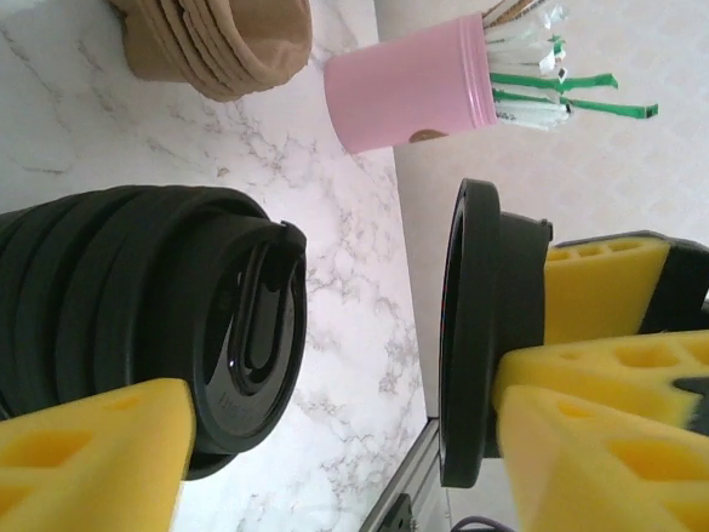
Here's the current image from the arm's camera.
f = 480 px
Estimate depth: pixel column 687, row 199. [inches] 24.3in.
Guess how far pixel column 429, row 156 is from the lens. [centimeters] 73.4cm.
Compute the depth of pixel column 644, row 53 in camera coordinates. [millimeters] 628mm from the camera.
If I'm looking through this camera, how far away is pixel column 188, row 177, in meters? Pixel column 188, row 177 sits about 0.269m away.
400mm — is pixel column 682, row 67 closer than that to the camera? No.
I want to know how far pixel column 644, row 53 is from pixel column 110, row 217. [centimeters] Roughly 72.6cm.
